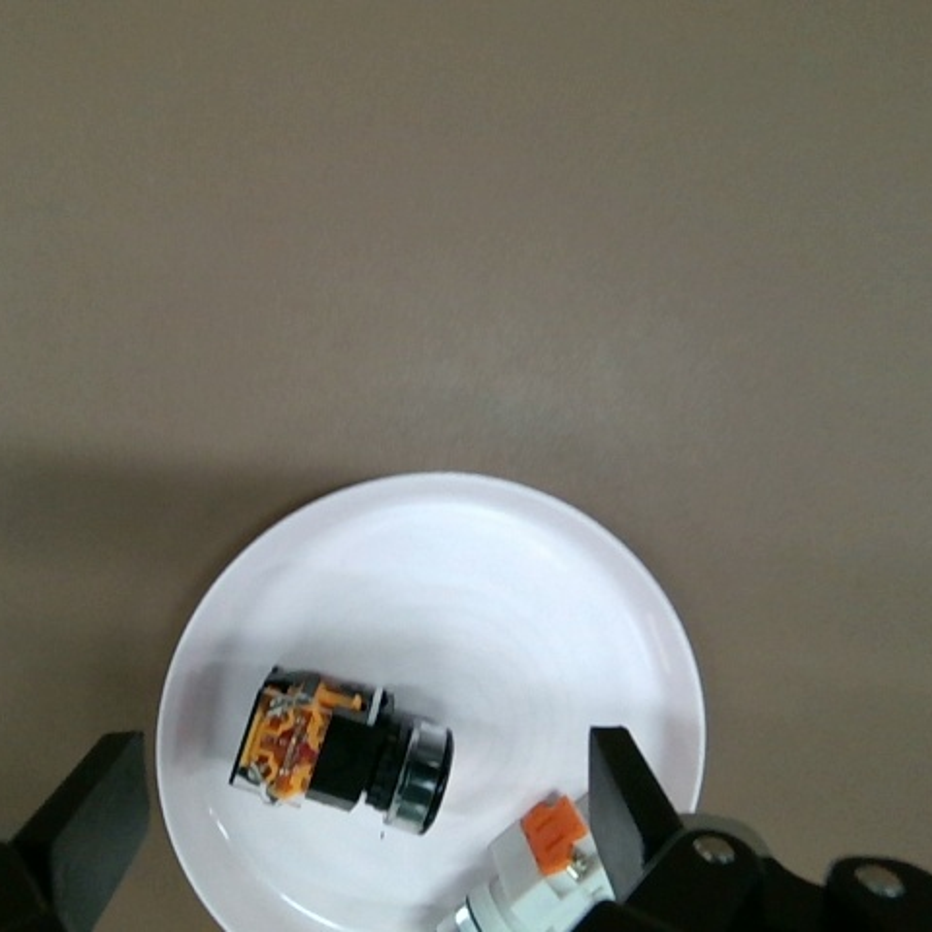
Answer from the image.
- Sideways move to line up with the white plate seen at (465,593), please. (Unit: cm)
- Right: 2.9 centimeters.
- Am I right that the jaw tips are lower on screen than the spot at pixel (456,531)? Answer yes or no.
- Yes.
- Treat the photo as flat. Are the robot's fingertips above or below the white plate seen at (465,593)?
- Below.
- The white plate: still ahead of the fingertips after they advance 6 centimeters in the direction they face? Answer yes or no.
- Yes.
